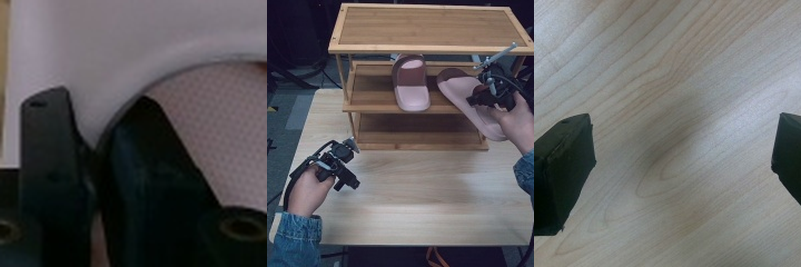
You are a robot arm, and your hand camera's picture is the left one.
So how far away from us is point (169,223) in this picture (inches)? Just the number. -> 3.1
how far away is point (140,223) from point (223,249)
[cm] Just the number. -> 1.3
